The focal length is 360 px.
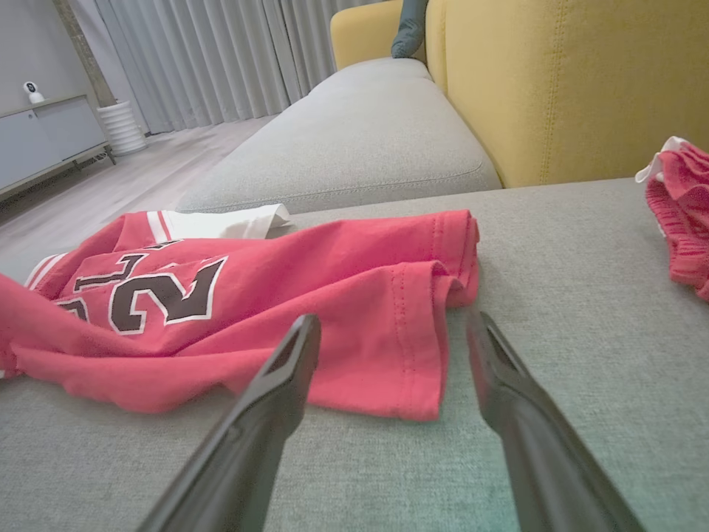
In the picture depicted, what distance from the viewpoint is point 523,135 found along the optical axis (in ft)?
1.645

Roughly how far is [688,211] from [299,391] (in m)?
0.226

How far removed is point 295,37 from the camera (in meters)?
3.418

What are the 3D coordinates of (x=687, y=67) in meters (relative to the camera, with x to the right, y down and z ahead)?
(0.373, -0.225, 0.378)

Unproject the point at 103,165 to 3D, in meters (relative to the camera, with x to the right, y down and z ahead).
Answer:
(-1.988, -0.795, 3.098)

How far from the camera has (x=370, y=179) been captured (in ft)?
1.865

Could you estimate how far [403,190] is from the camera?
21.87 inches

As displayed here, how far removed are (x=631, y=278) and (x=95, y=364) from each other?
0.299 meters

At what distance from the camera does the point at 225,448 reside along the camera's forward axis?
6.6 centimetres

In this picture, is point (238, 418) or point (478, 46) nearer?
point (238, 418)

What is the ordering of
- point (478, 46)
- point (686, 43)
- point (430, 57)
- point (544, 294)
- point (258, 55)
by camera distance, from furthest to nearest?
point (258, 55), point (430, 57), point (478, 46), point (686, 43), point (544, 294)

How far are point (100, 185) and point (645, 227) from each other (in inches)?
114.64

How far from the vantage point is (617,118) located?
1.371ft

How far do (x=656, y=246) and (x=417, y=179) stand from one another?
366 millimetres

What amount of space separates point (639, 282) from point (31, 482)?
33.2 centimetres

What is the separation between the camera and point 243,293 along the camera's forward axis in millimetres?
202

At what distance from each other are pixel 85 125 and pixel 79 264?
314.4cm

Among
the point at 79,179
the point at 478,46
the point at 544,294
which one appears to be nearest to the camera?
the point at 544,294

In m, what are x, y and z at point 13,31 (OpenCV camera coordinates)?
(-2.274, -1.567, 2.601)

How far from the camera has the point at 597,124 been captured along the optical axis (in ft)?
1.400

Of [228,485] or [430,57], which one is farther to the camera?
[430,57]

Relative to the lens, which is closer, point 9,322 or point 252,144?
point 9,322

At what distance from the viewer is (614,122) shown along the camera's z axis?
421mm
